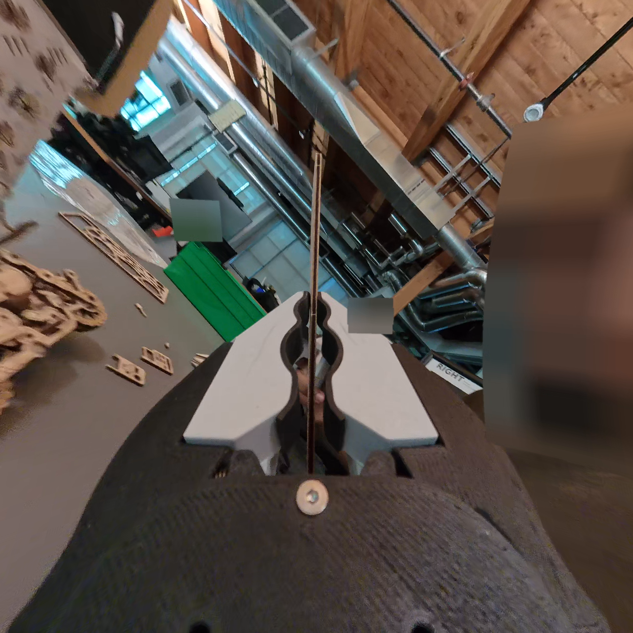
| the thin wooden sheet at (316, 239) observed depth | 15 cm. |
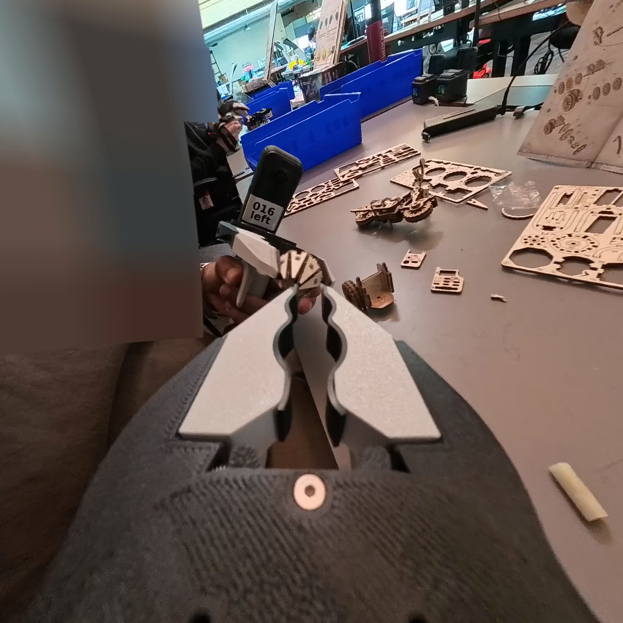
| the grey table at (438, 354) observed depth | 23 cm. |
